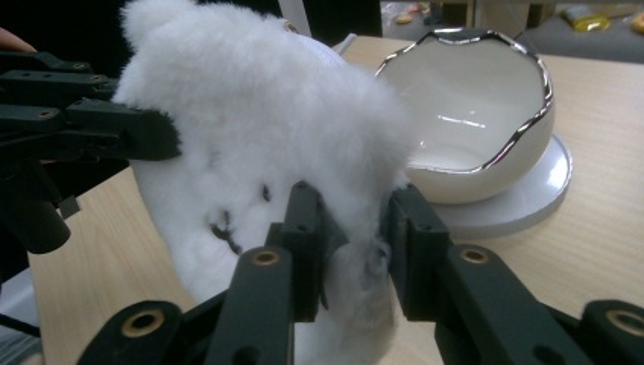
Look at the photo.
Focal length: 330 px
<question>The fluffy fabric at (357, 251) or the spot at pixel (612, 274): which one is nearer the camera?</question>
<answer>fluffy fabric at (357, 251)</answer>
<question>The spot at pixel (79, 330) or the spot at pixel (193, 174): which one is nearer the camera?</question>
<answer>spot at pixel (193, 174)</answer>
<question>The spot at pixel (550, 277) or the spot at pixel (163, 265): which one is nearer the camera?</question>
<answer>spot at pixel (550, 277)</answer>
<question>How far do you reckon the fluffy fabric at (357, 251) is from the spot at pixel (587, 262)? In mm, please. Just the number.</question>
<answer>211</answer>
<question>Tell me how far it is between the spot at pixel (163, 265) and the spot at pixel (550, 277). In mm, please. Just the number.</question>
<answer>307</answer>
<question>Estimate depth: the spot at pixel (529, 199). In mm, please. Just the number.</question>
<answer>245</answer>
